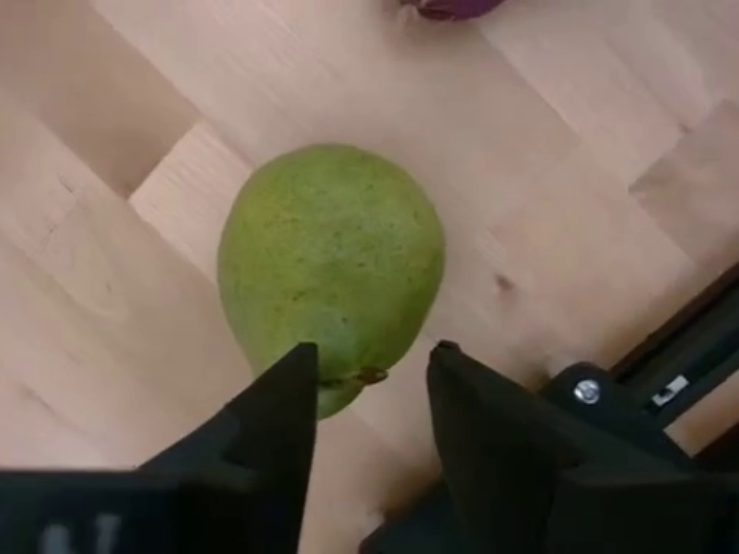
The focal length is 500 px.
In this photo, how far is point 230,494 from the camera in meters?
0.04

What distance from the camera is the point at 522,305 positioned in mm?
202

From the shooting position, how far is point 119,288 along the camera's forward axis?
0.652ft

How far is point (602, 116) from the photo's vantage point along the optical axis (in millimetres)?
189

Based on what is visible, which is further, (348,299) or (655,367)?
(655,367)

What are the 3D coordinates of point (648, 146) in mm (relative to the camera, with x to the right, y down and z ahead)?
(103, -48, 191)

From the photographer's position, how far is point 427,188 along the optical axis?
193 mm

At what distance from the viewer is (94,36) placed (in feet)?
0.59

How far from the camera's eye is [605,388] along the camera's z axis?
0.607ft

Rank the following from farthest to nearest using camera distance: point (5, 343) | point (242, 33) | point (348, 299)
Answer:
point (5, 343) → point (242, 33) → point (348, 299)

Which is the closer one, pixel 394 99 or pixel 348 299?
pixel 348 299

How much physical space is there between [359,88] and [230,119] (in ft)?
0.17

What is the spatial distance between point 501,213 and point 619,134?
5.1 centimetres

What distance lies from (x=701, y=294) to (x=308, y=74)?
0.564 feet

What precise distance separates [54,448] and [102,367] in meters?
0.05

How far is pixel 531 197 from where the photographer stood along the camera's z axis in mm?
195

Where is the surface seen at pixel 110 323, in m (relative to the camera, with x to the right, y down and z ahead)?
(-0.110, 0.020, 0.201)
